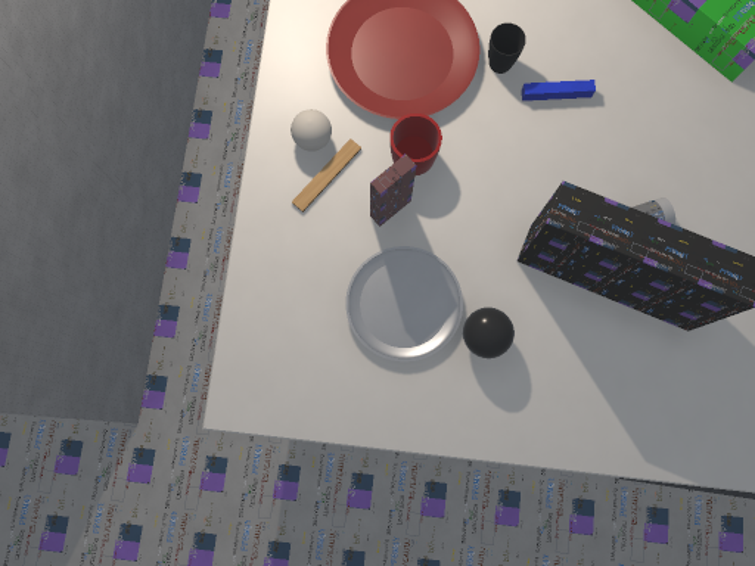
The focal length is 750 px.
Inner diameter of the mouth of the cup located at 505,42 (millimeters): 47
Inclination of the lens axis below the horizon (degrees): 78
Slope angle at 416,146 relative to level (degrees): 1
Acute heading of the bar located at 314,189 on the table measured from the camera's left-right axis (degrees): 49
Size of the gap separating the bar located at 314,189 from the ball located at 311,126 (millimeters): 19
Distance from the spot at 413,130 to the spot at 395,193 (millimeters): 139
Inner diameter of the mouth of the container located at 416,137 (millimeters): 61
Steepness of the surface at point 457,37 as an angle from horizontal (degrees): 22
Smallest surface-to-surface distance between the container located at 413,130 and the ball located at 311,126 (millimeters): 83
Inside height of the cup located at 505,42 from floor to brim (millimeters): 63
